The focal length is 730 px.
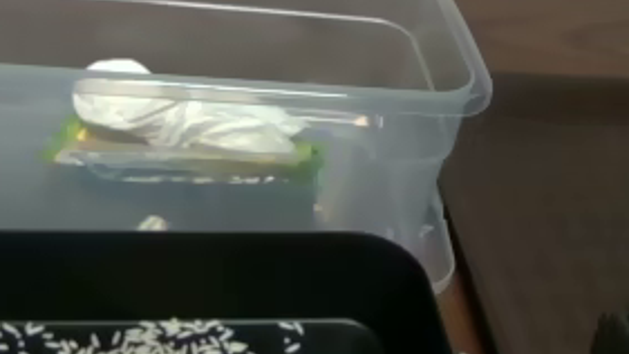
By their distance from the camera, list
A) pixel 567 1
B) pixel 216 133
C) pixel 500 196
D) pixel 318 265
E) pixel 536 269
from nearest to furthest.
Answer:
pixel 216 133 → pixel 318 265 → pixel 536 269 → pixel 500 196 → pixel 567 1

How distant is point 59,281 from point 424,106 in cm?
15.1

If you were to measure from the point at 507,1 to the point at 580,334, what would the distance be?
33.3 centimetres

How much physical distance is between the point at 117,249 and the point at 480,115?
0.808 feet

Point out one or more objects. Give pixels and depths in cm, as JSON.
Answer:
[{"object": "wrapper", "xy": [198, 160], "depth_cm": 27.6}, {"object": "scrap", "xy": [166, 117], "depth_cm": 26.3}]

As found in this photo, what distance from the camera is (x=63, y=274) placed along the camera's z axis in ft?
0.906

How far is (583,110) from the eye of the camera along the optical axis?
454mm

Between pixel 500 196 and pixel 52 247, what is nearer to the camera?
pixel 52 247

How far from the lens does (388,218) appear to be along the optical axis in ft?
1.009

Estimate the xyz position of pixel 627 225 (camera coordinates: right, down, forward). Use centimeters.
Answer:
(15.7, 2.3, 37.6)

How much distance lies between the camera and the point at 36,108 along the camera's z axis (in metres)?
0.256

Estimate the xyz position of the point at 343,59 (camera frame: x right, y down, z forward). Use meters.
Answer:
(0.015, -0.063, 0.385)

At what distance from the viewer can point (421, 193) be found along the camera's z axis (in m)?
0.304

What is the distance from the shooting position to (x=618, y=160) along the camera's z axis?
41.9 cm

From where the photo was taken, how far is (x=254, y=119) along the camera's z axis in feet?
0.875

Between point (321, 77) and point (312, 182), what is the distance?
120 millimetres

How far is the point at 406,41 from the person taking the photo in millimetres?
354

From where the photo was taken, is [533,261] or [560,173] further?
[560,173]
